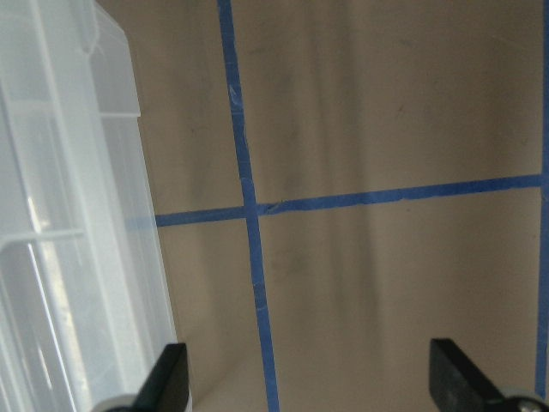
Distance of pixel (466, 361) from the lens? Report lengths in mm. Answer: 125
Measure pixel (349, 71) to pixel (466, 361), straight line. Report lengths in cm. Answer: 22.7
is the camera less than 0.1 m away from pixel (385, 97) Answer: No.
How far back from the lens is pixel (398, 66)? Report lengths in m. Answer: 0.296
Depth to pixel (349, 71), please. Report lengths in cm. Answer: 29.6
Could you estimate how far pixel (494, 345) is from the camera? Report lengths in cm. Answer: 34.1
